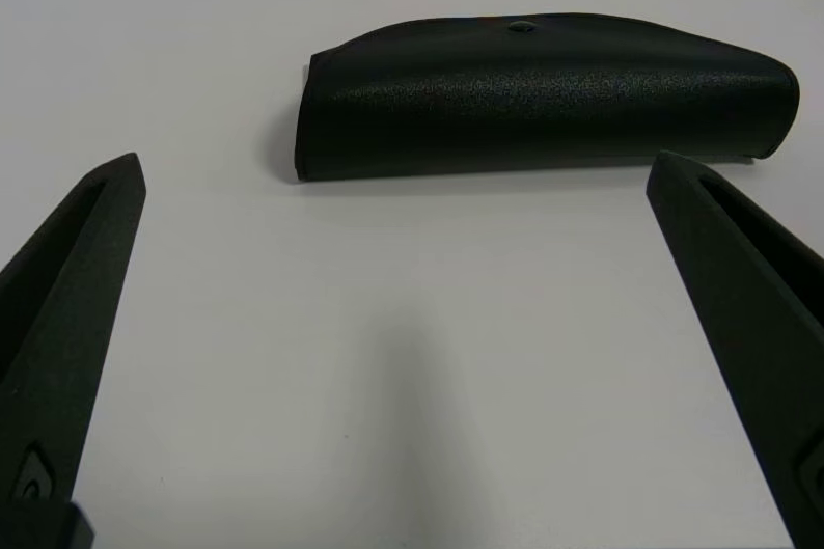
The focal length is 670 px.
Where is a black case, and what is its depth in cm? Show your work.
Location: (549, 89)
Endpoints: (301, 103), (795, 78)
Apparent size = sqrt((795 - 301)^2 + (103 - 78)^2) = 495 px
Physical size: about 16.8 cm
Distance = focal length * physical size / apparent size = 670 * 16.8 / 495 = 22.7 cm
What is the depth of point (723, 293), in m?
0.10
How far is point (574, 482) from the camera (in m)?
0.17
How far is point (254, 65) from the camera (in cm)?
29.0
